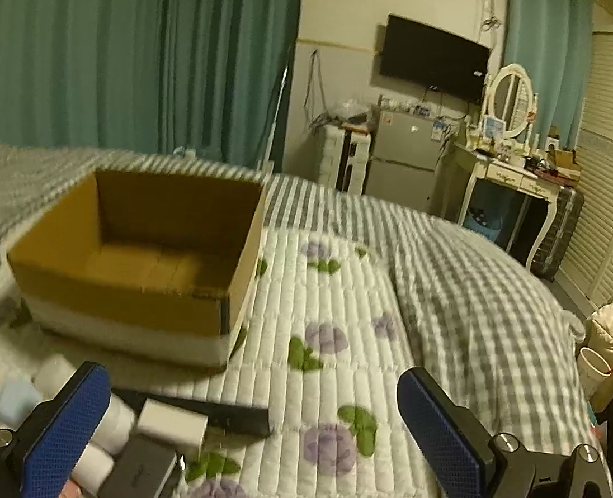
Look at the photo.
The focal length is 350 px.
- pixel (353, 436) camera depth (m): 0.245
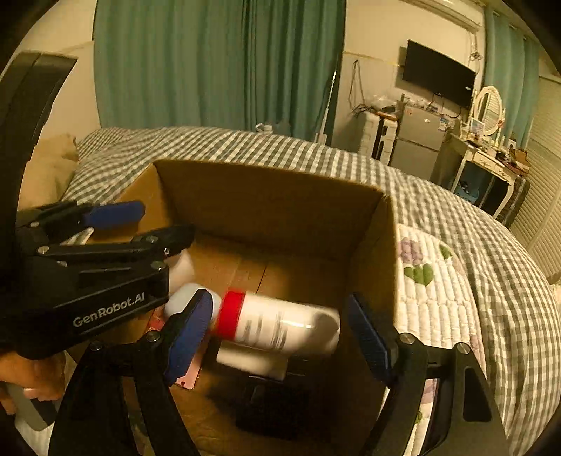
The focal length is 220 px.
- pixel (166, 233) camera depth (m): 0.118
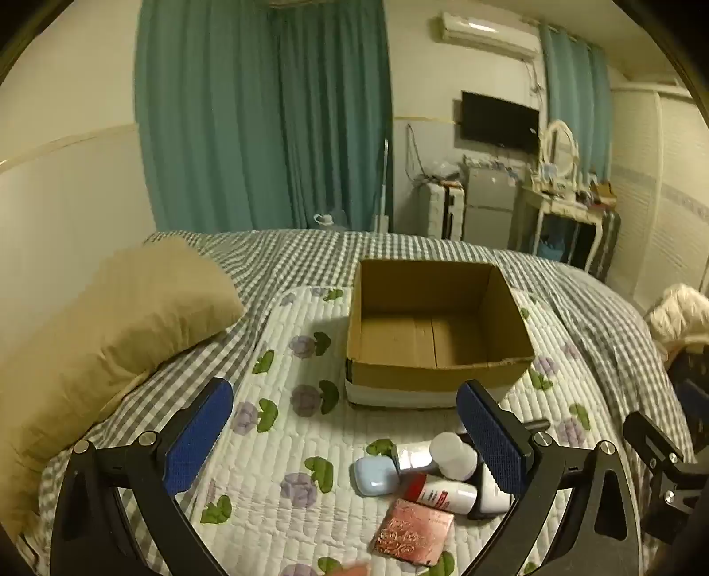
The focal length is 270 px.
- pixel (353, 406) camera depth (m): 0.338
